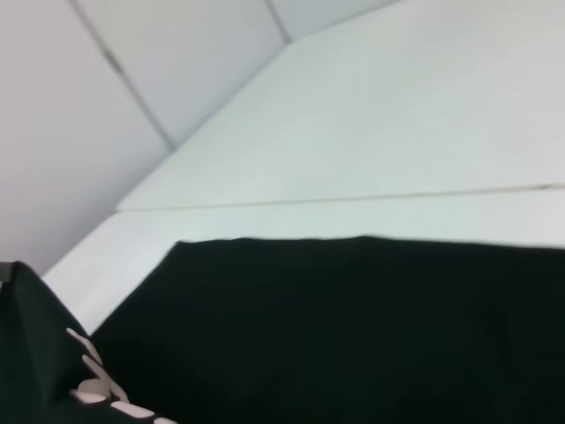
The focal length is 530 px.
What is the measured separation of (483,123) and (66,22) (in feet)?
2.278

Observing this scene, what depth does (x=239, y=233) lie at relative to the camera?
0.611 m

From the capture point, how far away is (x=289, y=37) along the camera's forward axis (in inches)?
47.89

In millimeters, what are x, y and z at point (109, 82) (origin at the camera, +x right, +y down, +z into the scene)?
(-312, -230, 943)

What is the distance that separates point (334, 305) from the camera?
1.404 ft

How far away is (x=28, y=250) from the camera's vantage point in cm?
93.0

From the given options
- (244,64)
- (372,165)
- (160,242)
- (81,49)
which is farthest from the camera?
(244,64)

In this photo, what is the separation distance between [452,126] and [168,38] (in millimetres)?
636

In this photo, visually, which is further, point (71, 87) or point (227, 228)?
point (71, 87)

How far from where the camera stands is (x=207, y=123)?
3.476ft

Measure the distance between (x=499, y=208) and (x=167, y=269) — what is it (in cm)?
36.9

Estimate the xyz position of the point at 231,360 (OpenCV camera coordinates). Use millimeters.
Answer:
(-45, 119, 435)

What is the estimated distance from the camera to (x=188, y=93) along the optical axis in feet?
3.419

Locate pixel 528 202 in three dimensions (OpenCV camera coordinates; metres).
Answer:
(0.185, -0.009, 0.414)

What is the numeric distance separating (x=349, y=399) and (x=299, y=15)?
0.979m

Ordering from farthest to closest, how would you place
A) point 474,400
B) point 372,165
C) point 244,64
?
1. point 244,64
2. point 372,165
3. point 474,400

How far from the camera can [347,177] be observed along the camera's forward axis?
590mm

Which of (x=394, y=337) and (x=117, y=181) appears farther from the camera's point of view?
(x=117, y=181)

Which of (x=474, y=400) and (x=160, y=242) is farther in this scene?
(x=160, y=242)

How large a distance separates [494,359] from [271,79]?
2.766 feet

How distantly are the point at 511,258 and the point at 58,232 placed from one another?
800mm

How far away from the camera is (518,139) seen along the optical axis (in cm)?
48.8

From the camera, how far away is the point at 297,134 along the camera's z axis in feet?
2.516
